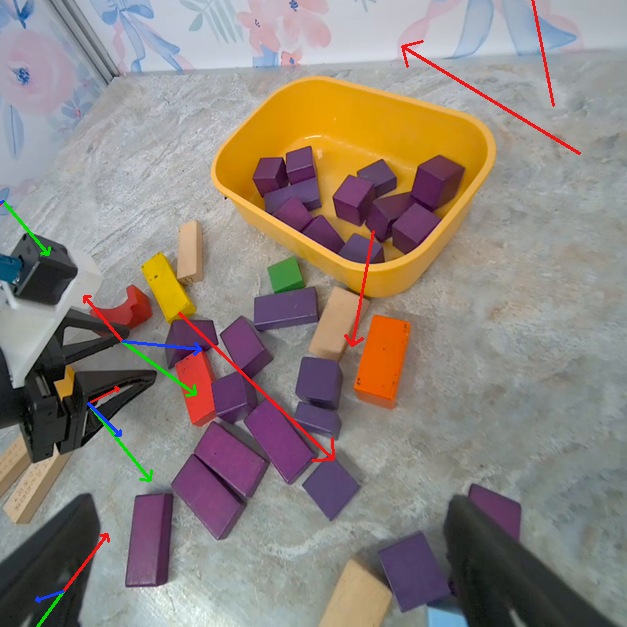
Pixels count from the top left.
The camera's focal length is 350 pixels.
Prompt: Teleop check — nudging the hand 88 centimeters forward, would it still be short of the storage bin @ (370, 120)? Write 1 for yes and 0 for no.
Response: 0

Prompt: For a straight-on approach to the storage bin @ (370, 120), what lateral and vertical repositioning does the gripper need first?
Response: right 9.5 centimeters / up 9.2 centimeters

